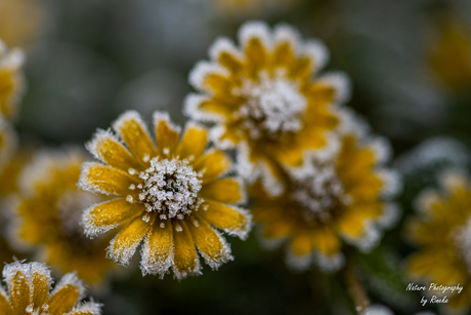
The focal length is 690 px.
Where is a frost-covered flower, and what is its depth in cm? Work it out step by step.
Position in the image: (267, 97)
Edges: (210, 56), (329, 139)
Size in pixels = sqrt((329 - 210)^2 + (139 - 56)^2) = 145 px
Physical size: about 2.2 cm
Depth = focal length * physical size / size in pixels = 690 * 2.2 / 145 = 10.5 cm
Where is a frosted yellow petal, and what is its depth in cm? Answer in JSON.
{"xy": [106, 180], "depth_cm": 8.9}
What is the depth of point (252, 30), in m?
0.104
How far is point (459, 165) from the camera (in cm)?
12.6
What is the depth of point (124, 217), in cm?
8.8
